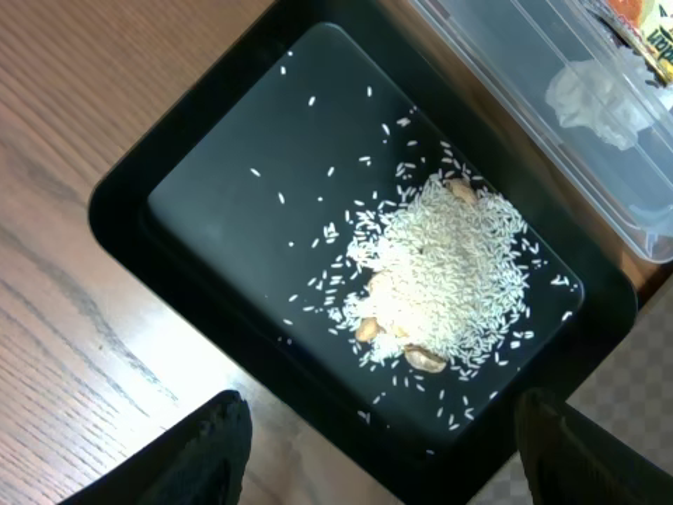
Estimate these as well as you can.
Compared with the jaws, the white tissue at pixel <592, 103> is off to the right.
Compared with the jaws, the black tray at pixel <194, 223> is off to the left.
To be level with the white tissue at pixel <592, 103>, the gripper must still advance 7.2 in.
The range from the camera to the black tray at pixel <194, 223> is 10.7 in.
